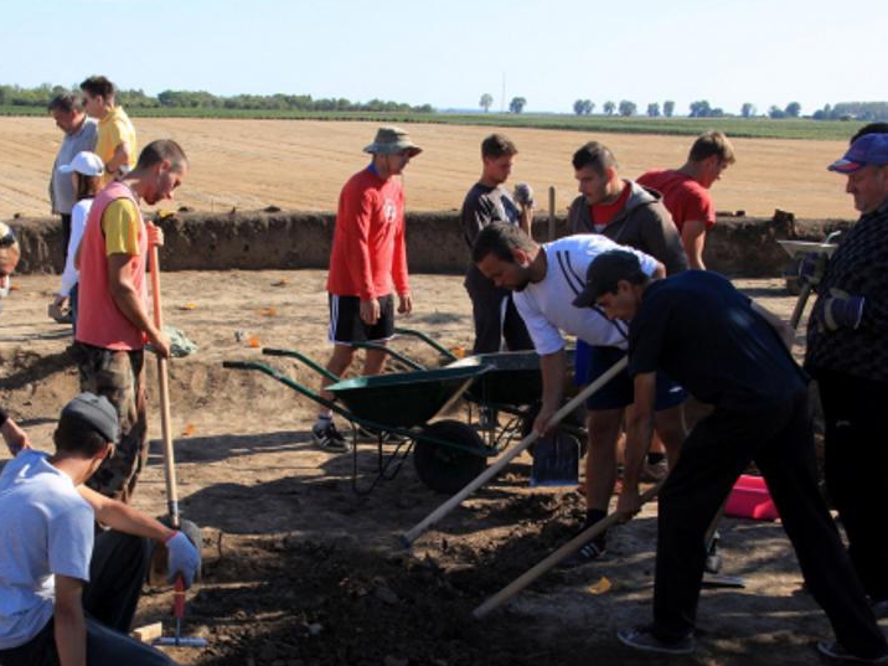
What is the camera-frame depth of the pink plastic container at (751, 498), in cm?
736.7
